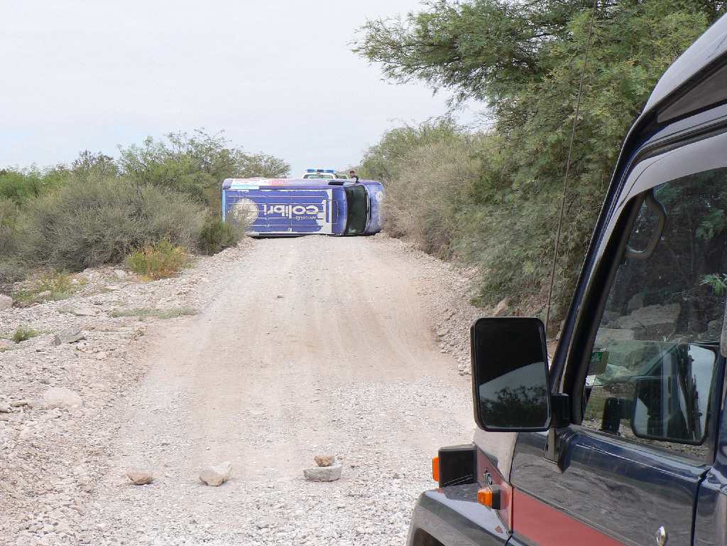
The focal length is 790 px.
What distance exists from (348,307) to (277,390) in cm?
572

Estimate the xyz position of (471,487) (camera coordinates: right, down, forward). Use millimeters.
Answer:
(357, 706, 2596)

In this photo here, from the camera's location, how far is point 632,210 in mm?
1733

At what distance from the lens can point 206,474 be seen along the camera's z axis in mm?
6551

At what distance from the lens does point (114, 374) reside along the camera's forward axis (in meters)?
10.4

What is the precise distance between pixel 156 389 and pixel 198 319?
443 cm

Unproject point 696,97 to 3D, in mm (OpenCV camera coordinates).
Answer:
(638, -335, 1508)

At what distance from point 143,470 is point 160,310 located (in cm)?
828

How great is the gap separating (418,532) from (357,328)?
11.1 metres

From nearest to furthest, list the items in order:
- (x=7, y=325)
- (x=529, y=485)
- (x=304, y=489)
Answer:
1. (x=529, y=485)
2. (x=304, y=489)
3. (x=7, y=325)

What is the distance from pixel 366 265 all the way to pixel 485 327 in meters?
19.3

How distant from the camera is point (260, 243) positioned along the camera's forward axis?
2834 centimetres

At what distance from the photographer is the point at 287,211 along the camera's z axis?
31125 mm

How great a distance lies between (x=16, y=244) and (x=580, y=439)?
24396mm

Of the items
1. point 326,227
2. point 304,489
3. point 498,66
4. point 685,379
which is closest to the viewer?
point 685,379

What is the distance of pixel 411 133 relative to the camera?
40.3 metres

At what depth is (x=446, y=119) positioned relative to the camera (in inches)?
539

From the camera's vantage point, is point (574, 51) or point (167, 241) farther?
point (167, 241)

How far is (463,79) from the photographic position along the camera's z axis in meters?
13.0

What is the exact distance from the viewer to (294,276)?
19297mm

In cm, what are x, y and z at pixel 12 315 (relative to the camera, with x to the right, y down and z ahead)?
(-718, 86, 1608)

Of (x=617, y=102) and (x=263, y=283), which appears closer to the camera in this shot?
(x=617, y=102)

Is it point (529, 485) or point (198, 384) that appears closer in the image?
point (529, 485)
